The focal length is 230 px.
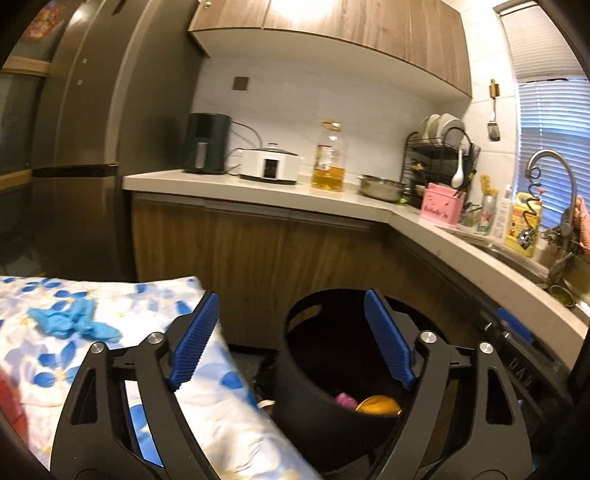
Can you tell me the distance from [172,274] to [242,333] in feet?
1.276

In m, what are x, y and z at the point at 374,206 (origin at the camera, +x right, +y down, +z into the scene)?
(0.281, -0.098, 0.735)

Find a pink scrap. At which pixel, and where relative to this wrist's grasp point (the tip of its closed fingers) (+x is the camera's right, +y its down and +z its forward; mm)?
(344, 398), offset (98, 272, 201)

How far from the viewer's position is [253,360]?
895mm

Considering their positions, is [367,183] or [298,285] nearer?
[298,285]

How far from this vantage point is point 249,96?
3.598 ft

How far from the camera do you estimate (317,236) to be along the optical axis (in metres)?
0.770

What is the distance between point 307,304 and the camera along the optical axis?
307 millimetres

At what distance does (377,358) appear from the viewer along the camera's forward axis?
33.5 centimetres

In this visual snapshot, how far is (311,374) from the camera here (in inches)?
14.54

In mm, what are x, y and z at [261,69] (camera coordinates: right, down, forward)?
(-183, -970, 1046)

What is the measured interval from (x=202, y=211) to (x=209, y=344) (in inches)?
21.27

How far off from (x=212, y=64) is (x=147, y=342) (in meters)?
1.490

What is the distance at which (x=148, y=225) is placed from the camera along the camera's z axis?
2.392 feet

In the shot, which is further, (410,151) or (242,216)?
(410,151)

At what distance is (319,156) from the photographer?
3.357 ft

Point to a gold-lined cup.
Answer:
(378,405)

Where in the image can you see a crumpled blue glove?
[74,322]

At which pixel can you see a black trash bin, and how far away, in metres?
(313, 417), 0.161 metres

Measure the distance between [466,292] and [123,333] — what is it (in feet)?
2.043

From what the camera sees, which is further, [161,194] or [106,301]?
[161,194]
